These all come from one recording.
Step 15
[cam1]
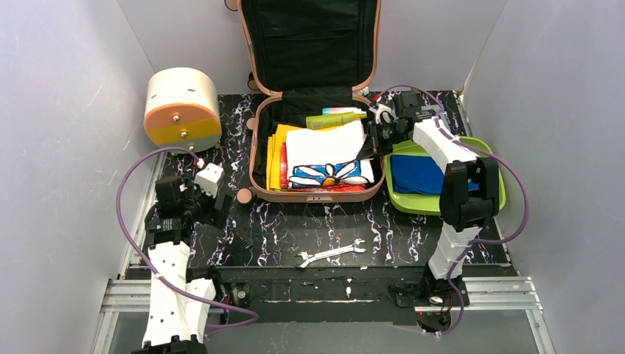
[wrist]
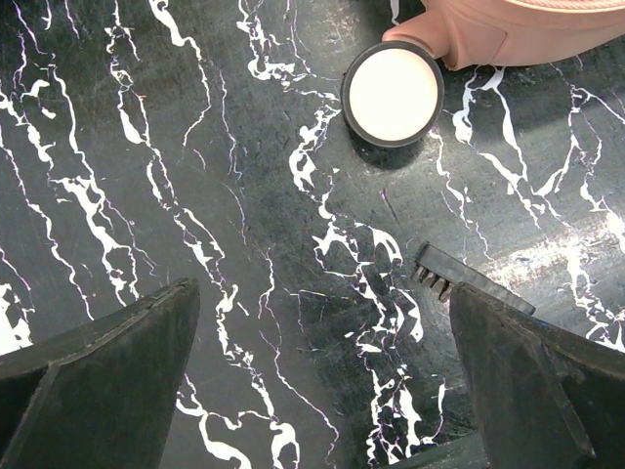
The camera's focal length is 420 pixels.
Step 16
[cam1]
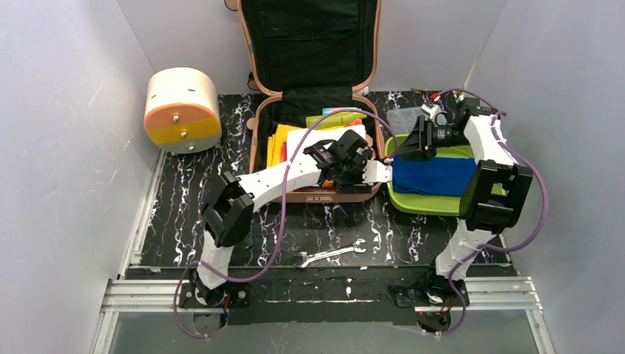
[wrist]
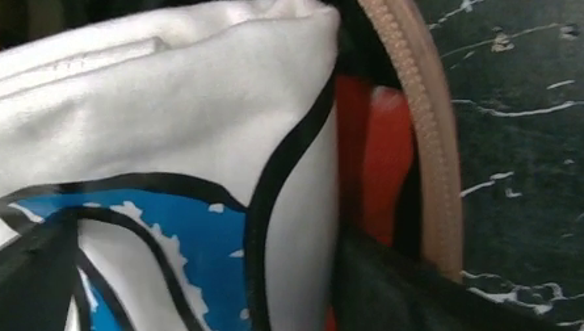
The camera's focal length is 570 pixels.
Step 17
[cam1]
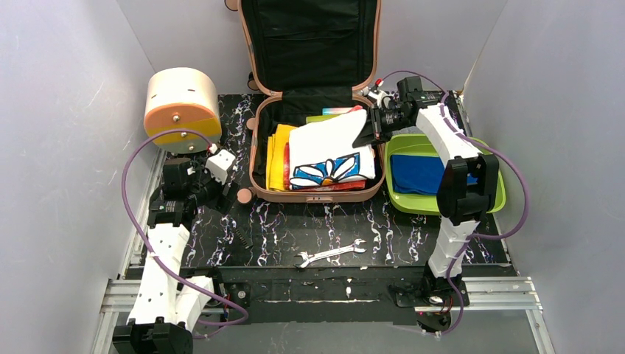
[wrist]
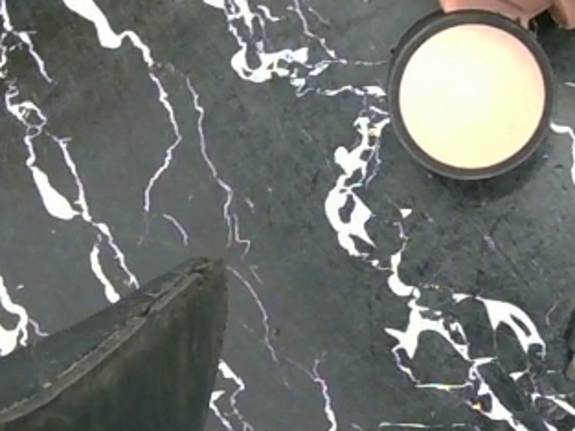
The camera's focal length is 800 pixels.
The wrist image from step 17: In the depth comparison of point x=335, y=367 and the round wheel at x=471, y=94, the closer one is the round wheel at x=471, y=94.
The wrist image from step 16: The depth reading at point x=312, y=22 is 4.1 in.
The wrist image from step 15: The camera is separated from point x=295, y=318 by 11.2 in.
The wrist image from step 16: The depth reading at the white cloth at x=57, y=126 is 4.2 in.
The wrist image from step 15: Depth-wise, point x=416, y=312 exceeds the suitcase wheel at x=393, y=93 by 2.1 in.
